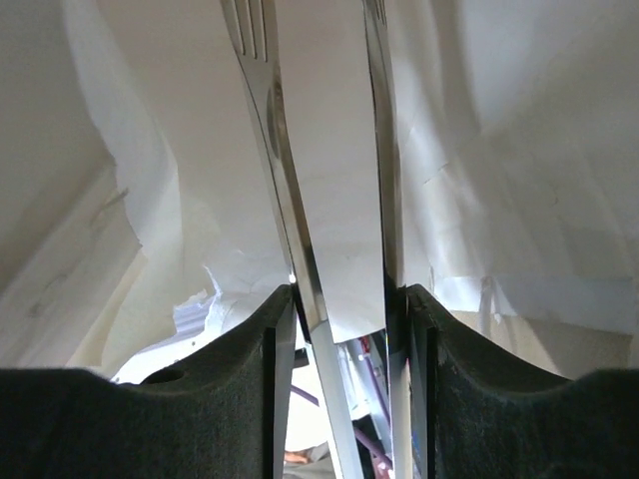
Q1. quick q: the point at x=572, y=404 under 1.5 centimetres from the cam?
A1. Nope.

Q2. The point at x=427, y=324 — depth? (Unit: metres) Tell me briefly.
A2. The point at x=427, y=324 lies at roughly 0.101 metres from the camera.

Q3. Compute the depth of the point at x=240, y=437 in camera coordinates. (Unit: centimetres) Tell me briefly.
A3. The point at x=240, y=437 has a depth from the camera of 7.1 centimetres.

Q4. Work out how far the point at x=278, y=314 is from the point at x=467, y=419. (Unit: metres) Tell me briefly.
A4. Taking depth into account, the point at x=278, y=314 and the point at x=467, y=419 are 0.060 metres apart.

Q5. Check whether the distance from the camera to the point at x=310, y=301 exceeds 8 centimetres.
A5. Yep.

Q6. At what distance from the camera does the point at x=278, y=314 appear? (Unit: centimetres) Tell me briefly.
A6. The z-distance from the camera to the point at x=278, y=314 is 11.2 centimetres.

